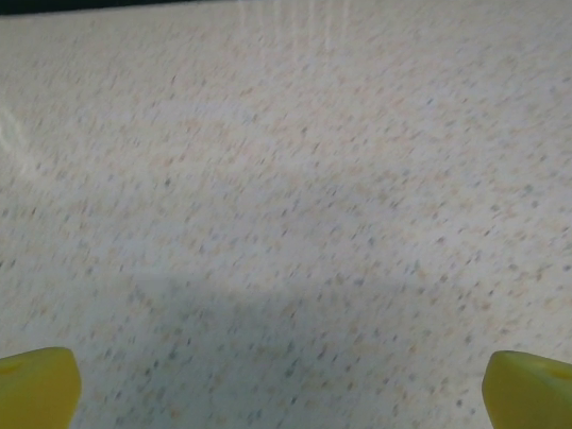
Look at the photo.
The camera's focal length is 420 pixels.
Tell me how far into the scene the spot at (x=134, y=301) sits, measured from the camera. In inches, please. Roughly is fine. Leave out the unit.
8
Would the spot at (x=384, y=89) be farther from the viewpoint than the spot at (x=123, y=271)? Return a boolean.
True
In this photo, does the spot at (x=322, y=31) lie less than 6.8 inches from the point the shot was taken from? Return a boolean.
False
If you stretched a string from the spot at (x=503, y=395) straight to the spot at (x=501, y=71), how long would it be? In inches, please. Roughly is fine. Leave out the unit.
11
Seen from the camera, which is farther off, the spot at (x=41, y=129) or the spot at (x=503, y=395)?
spot at (x=41, y=129)
